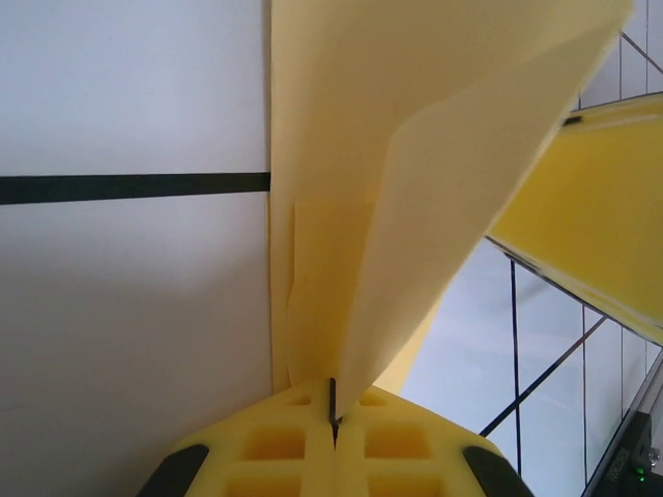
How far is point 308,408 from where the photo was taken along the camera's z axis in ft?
0.252

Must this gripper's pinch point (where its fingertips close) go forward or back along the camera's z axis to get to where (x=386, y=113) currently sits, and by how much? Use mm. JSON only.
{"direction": "forward", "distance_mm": 17}

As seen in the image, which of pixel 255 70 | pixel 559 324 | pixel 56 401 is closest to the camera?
pixel 56 401

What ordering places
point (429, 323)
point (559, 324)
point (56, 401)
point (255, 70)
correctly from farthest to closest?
point (559, 324), point (429, 323), point (255, 70), point (56, 401)

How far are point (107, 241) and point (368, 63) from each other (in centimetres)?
7.8

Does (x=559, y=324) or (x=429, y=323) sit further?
(x=559, y=324)

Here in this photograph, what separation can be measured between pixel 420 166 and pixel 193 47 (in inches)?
1.88

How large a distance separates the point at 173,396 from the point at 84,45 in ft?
0.199

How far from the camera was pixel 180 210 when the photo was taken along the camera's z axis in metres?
0.075

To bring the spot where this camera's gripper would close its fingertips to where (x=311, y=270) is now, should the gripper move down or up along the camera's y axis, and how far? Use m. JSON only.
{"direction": "up", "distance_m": 0.030}

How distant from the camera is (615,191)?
0.208 feet

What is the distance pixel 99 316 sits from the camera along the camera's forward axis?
0.216ft

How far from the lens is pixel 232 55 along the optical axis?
8.1cm

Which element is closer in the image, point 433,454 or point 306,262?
point 433,454

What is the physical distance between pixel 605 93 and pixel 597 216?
26.8 centimetres

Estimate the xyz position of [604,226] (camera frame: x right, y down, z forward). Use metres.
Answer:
(0.044, -0.004, 0.065)

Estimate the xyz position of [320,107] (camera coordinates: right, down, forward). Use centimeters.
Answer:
(-0.2, -3.4, 9.7)

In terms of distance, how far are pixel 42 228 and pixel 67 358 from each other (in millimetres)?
20

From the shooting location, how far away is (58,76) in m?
0.061

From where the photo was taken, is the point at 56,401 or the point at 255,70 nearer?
the point at 56,401

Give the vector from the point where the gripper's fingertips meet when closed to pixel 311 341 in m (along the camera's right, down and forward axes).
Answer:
(-0.006, -0.013, 0.002)

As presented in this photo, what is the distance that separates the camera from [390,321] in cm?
8.1

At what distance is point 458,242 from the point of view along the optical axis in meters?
0.074

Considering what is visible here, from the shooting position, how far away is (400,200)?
3.16 inches

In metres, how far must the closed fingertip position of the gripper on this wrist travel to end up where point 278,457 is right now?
0.023

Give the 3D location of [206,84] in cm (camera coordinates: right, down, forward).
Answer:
(-2.3, -3.2, 7.8)

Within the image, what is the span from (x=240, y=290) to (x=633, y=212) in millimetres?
70
